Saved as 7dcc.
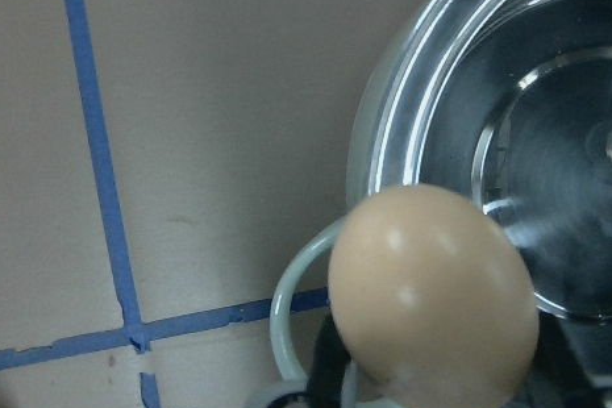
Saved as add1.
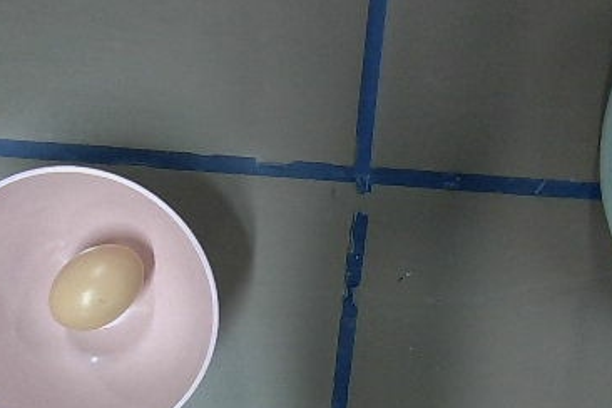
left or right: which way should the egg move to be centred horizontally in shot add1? right
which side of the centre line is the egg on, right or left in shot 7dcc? right
